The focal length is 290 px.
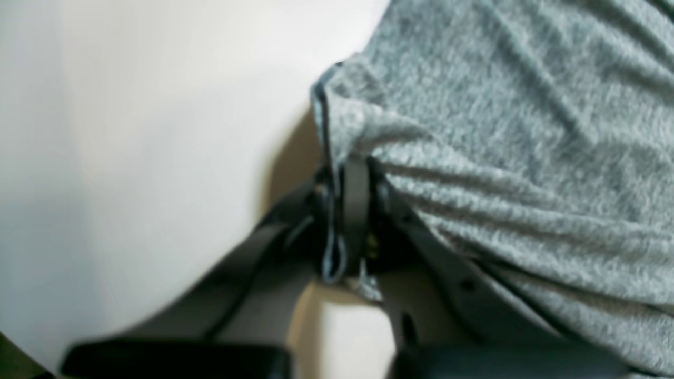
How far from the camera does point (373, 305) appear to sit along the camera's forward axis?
13.4cm

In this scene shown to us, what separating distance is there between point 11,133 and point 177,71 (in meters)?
0.075

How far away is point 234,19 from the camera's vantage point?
13.3 centimetres

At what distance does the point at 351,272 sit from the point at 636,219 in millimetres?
154

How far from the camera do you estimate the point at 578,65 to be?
148 millimetres

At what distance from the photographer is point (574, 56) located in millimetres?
148

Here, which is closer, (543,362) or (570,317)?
(543,362)

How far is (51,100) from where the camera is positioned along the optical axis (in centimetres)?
12.3

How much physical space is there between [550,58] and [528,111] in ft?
0.104

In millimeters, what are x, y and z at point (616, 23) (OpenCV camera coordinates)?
(149, -92, 152)

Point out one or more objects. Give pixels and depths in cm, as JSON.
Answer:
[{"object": "t-shirt", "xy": [499, 157], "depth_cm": 14.1}]

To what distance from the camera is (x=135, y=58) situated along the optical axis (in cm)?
12.8

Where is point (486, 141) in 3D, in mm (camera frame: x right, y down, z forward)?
(71, -25, 141)

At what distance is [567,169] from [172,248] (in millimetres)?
193

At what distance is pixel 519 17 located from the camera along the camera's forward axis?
14.6cm

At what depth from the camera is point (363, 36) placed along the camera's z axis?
0.138 m

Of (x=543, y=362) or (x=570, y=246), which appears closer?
(x=543, y=362)
